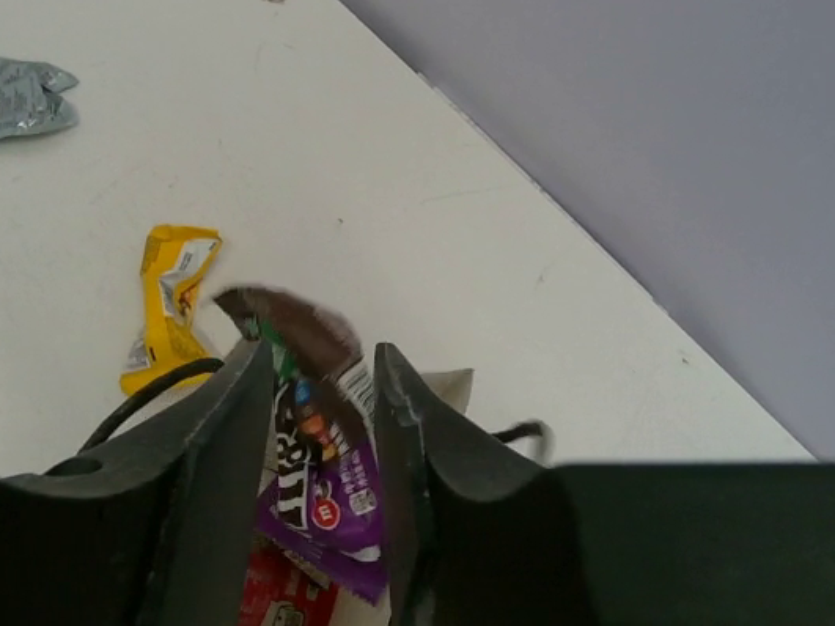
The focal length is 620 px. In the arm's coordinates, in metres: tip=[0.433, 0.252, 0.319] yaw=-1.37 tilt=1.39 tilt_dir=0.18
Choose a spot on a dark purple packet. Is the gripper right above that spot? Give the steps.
Dark purple packet: at (340, 516)
Where the gripper would land: (295, 442)
Error right in the picture ~ 0.018 m
Error up in the picture ~ -0.023 m
Picture right, in the arm's axes = (cos(yaw), sin(yaw)) = (cos(-1.37), sin(-1.37)) = (0.199, -0.980)
Picture up, in the arm's axes = (-sin(yaw), cos(yaw)) = (0.980, 0.199)
Move = error right * picture right + error up * picture up = 0.018 * (0.199, -0.980) + (-0.023) * (0.980, 0.199) = (-0.019, -0.022) m
New position = tip + move = (0.433, 0.252) + (-0.019, -0.022) = (0.414, 0.230) m
Distance to move = sqrt((-0.019)**2 + (-0.022)**2) = 0.029 m
Lined up (within 0.02 m)? 0.029 >= 0.02, so no
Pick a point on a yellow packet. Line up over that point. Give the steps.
Yellow packet: at (170, 304)
Where the gripper would land: (295, 442)
Error right in the picture ~ -0.079 m
Error up in the picture ~ 0.135 m
Picture right, in the arm's axes = (cos(yaw), sin(yaw)) = (cos(-1.37), sin(-1.37)) = (0.199, -0.980)
Picture up, in the arm's axes = (-sin(yaw), cos(yaw)) = (0.980, 0.199)
Move = error right * picture right + error up * picture up = -0.079 * (0.199, -0.980) + 0.135 * (0.980, 0.199) = (0.117, 0.104) m
New position = tip + move = (0.433, 0.252) + (0.117, 0.104) = (0.550, 0.356) m
Distance to move = sqrt(0.117**2 + 0.104**2) = 0.157 m
Lined up already (within 0.02 m)? 0.157 >= 0.02, so no
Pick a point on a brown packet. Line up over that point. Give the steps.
Brown packet: at (293, 345)
Where the gripper would land: (295, 442)
Error right in the picture ~ -0.003 m
Error up in the picture ~ 0.035 m
Picture right, in the arm's axes = (cos(yaw), sin(yaw)) = (cos(-1.37), sin(-1.37)) = (0.199, -0.980)
Picture up, in the arm's axes = (-sin(yaw), cos(yaw)) = (0.980, 0.199)
Move = error right * picture right + error up * picture up = -0.003 * (0.199, -0.980) + 0.035 * (0.980, 0.199) = (0.034, 0.010) m
New position = tip + move = (0.433, 0.252) + (0.034, 0.010) = (0.467, 0.262) m
Distance to move = sqrt(0.034**2 + 0.010**2) = 0.035 m
Lined up already (within 0.02 m)? 0.035 >= 0.02, so no
